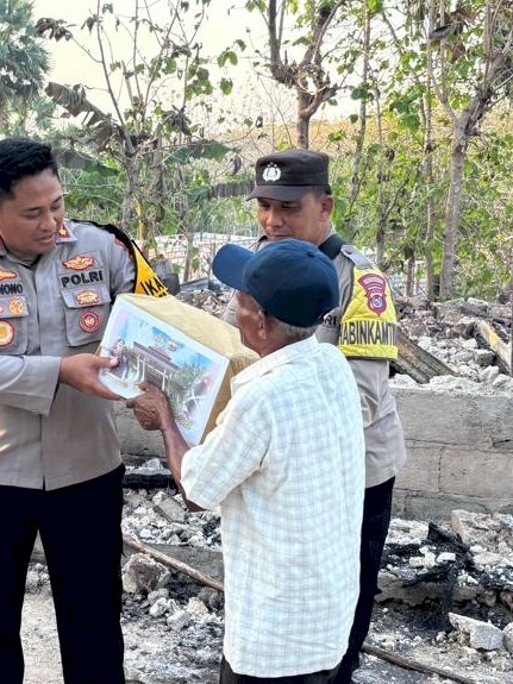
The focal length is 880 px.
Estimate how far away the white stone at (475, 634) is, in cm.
379.5
